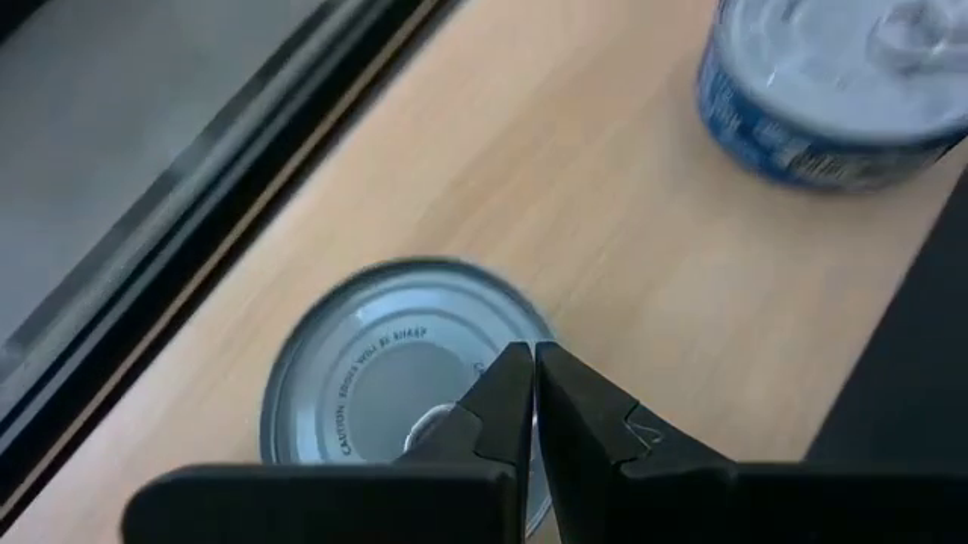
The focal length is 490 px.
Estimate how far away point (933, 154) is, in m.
0.136
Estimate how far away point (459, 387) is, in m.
0.129
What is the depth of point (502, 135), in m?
0.182
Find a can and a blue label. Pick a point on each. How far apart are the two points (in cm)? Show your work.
Can: pixel (390, 348), depth ≈ 13.3 cm
Blue label: pixel (797, 157), depth ≈ 14.9 cm
Offset in the image plane ≈ 13.3 cm
Depth offset = 14.9 - 13.3 = 1.6 cm
Distance = √(offset in the image plane² + depth offset²) = √(13.3² + 1.6²) = 13.4 cm
